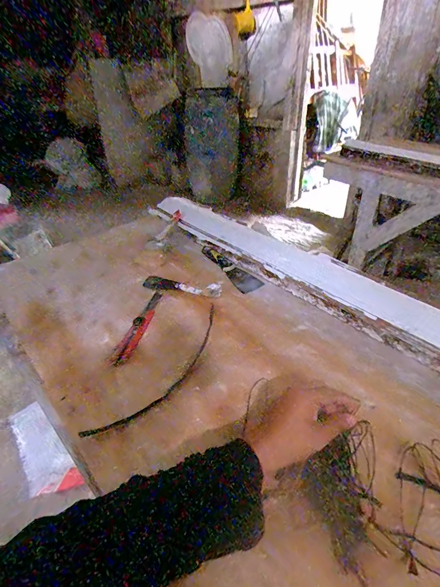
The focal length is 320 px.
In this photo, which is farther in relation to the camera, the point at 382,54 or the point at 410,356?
the point at 382,54

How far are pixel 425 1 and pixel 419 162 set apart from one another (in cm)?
96.6

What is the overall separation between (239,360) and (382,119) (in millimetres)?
2016

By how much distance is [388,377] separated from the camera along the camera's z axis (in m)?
0.501

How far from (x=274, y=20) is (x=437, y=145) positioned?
1.384 m

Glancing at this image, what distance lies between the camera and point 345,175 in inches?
52.44

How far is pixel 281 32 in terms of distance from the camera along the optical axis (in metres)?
2.208

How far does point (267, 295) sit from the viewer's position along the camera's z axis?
2.148 feet

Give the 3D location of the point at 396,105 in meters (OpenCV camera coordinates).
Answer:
(0.996, -1.060, 1.819)

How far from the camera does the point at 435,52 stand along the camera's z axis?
1570mm

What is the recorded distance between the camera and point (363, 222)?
138.8 centimetres

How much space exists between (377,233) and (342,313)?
3.117ft

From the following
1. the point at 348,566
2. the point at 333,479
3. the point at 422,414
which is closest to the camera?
the point at 348,566

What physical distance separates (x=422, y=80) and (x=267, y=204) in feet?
4.055

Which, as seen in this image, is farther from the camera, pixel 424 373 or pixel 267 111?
pixel 267 111

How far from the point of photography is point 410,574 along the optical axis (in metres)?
0.308

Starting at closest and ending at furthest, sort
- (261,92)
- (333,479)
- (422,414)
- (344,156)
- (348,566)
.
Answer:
(348,566), (333,479), (422,414), (344,156), (261,92)

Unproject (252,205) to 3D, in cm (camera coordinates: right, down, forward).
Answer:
(26.8, -73.0, 268.2)

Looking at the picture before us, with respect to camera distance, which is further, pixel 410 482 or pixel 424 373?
pixel 424 373

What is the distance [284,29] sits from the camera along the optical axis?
2.183m

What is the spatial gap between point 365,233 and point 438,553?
127.3 cm

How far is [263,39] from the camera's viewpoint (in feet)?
7.468

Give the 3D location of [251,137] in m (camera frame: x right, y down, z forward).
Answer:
(0.260, -1.302, 2.684)
